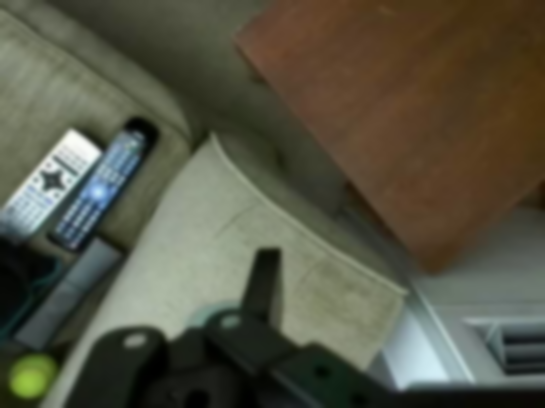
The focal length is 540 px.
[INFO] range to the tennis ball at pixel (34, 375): 75.5 centimeters
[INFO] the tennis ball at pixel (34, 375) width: 5.9 centimeters
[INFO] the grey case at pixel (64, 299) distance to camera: 77.6 centimeters
